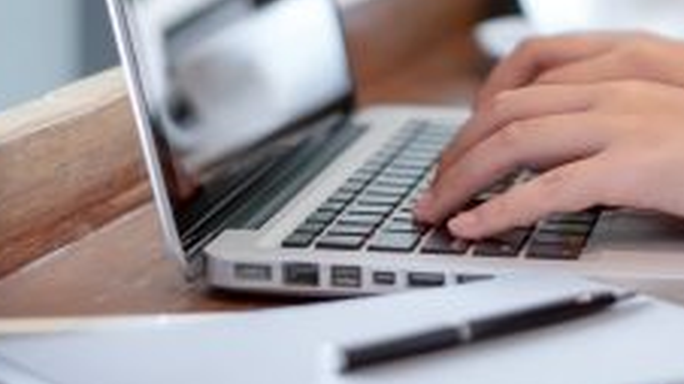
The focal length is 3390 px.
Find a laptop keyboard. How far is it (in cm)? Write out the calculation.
Pixel: (394, 210)
Opposite edges: (325, 201), (591, 231)
Size in pixels = sqrt((591 - 325)^2 + (231 - 201)^2) = 268 px
Real size: about 9.3 cm
Depth = focal length * real size / size in pixels = 3390 * 9.3 / 268 = 117.6 cm
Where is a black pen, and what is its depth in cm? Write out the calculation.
Pixel: (476, 331)
Opposite edges: (340, 361), (631, 294)
Size in pixels = sqrt((631 - 340)^2 + (361 - 294)^2) = 299 px
Real size: about 8.8 cm
Depth = focal length * real size / size in pixels = 3390 * 8.8 / 299 = 99.8 cm
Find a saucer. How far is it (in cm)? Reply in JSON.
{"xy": [522, 28], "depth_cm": 165.4}
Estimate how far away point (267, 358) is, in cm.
98.3
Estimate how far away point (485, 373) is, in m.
0.975
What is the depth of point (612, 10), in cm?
158.8
